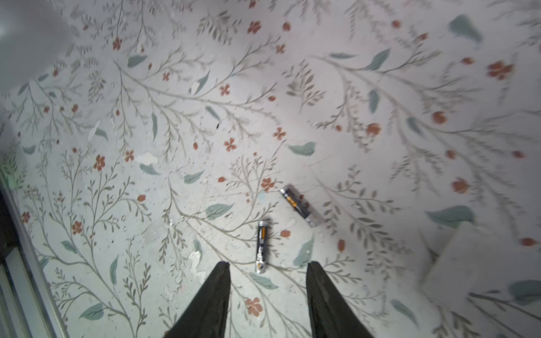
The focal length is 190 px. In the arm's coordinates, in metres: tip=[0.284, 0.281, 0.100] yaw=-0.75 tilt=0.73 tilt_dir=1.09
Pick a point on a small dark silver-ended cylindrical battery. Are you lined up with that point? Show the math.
Small dark silver-ended cylindrical battery: pixel (265, 222)
Going straight down, the gripper lands at: (288, 244)
Error right in the image ≈ -0.021 m
Error up in the image ≈ 0.019 m
Image right, in the arm's axes = (cos(yaw), sin(yaw)) = (cos(-0.75), sin(-0.75)) = (0.732, -0.682)
Image up, in the arm's axes = (-sin(yaw), cos(yaw)) = (0.682, 0.732)
Move = error right × image right + error up × image up = -0.021 × (0.732, -0.682) + 0.019 × (0.682, 0.732) = (-0.002, 0.028) m
Goal = tip + move = (0.284, 0.281) + (-0.002, 0.028) = (0.282, 0.309) m
Distance to move = √((-0.002)² + 0.028²) = 0.028 m
Lined up (within 0.02 m)? 0.028 ≥ 0.02, so no
